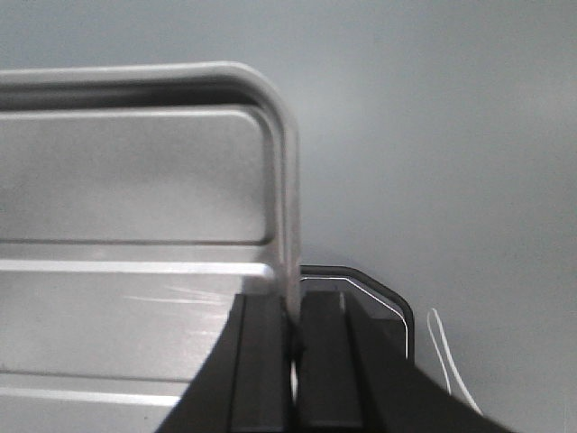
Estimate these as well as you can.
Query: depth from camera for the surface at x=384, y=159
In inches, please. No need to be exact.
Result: 38 inches.
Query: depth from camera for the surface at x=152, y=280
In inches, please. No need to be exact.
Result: 5 inches.
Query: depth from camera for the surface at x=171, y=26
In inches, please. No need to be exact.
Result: 54 inches.
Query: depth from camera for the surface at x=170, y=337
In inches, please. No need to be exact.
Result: 5 inches.
